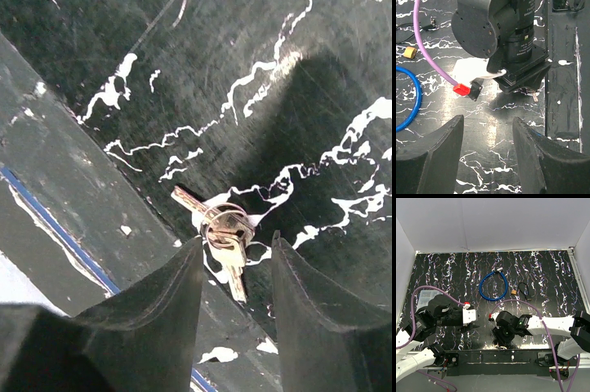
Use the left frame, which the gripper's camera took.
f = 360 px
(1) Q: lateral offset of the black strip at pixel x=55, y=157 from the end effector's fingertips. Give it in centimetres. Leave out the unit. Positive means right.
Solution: -9.0
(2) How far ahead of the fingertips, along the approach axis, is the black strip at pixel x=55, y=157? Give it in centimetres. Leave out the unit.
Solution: 4.9
